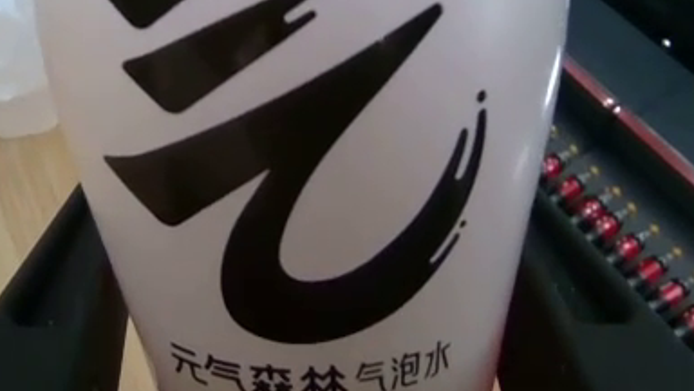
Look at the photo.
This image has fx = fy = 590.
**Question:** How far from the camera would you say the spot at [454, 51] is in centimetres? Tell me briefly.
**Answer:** Its depth is about 6.3 cm.

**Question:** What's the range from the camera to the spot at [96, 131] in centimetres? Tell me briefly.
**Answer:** 6.8 cm.

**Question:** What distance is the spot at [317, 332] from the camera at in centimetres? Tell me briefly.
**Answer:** The camera is 7.5 cm from the spot at [317, 332].

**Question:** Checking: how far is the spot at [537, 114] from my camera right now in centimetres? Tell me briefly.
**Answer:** It's about 7.3 cm away.

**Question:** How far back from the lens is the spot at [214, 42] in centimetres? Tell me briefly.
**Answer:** Approximately 5.9 cm.

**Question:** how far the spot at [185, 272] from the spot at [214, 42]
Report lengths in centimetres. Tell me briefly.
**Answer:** Approximately 3.0 cm.

